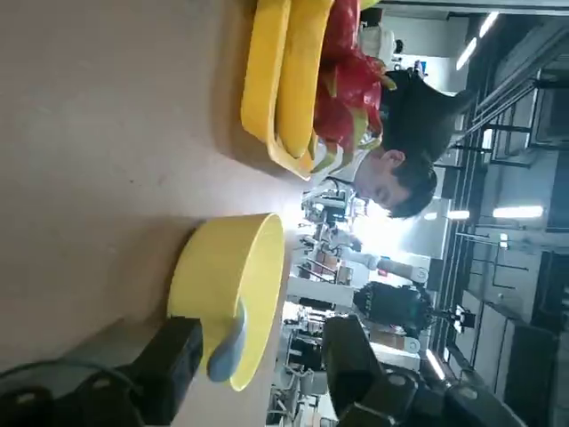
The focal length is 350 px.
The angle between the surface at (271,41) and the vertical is 31°.
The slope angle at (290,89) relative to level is 86°.
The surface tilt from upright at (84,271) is 90°.
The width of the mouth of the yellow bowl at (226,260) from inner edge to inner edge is 0.111 m.
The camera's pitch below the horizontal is 12°.
